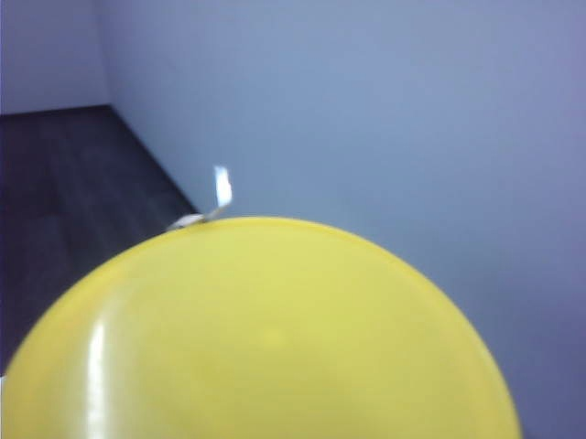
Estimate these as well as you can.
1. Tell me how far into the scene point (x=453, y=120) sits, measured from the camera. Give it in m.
Maybe 0.615 metres.
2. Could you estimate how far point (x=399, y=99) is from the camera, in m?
Around 0.691 metres.
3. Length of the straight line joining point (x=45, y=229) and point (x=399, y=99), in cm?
About 184.2 centimetres.
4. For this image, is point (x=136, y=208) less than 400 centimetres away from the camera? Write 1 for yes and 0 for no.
1
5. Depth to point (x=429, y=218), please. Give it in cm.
It's about 70.0 centimetres away.
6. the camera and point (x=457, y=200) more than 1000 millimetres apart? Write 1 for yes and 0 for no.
0
